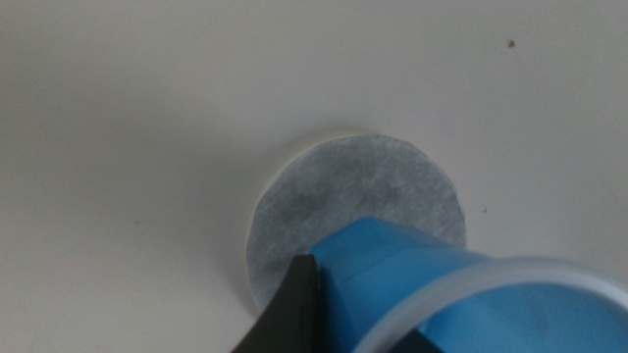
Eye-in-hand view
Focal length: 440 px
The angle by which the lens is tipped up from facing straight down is 12°.
